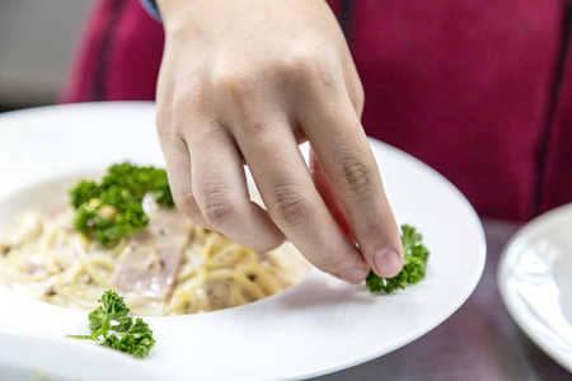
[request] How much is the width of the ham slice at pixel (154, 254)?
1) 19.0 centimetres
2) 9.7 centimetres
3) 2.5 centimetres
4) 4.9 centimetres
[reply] 3) 2.5 centimetres
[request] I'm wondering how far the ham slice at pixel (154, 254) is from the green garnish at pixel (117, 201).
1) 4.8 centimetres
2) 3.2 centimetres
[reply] 2) 3.2 centimetres
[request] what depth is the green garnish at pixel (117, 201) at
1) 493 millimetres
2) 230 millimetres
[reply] 1) 493 millimetres
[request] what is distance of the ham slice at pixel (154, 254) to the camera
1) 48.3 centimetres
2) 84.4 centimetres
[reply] 1) 48.3 centimetres
